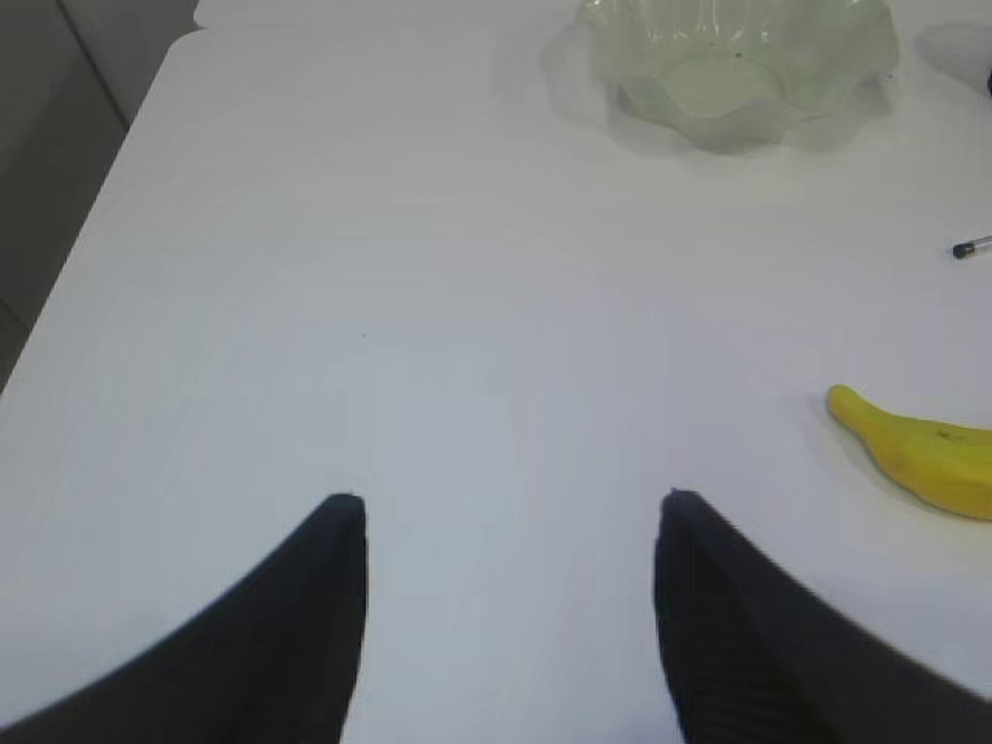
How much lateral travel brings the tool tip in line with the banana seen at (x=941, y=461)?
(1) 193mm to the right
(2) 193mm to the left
1
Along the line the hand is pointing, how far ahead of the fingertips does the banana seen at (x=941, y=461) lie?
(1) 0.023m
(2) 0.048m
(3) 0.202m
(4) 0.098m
3
